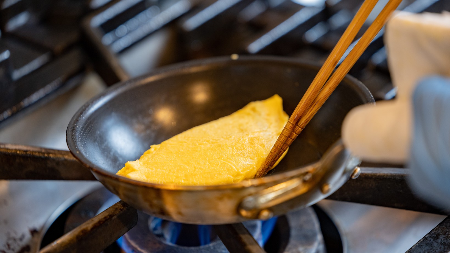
As for the surface at (172, 166) and the surface at (404, 20), the farther away is the surface at (172, 166).
The distance from the camera to the folded omelette @ (214, 148) is 40 cm.
The picture puts the surface at (127, 153) at a depth of 41 cm.
